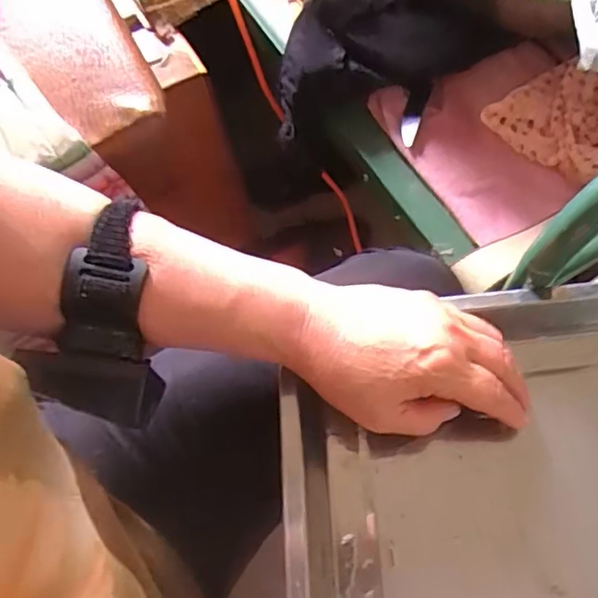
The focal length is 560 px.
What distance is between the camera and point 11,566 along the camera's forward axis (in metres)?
0.230

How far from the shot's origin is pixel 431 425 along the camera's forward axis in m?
0.329

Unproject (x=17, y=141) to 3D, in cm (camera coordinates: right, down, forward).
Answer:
(-22.9, -13.2, 51.5)

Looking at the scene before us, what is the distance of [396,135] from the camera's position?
0.522 m

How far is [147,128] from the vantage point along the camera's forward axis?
518 millimetres

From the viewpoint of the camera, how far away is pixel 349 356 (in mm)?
308

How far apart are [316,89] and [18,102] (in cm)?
25.6

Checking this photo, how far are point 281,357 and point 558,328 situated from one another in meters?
0.196

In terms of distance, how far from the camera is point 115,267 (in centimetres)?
30.5

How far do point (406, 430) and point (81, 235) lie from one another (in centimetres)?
20.4

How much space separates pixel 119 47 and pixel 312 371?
405 millimetres

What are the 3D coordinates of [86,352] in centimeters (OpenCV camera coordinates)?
(-10.8, 2.8, 31.8)

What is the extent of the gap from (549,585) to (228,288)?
10.04 inches

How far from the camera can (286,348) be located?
31.5cm

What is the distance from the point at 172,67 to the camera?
1.965 feet

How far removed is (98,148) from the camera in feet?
1.680

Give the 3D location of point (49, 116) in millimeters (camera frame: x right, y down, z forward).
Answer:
(-205, -155, 517)
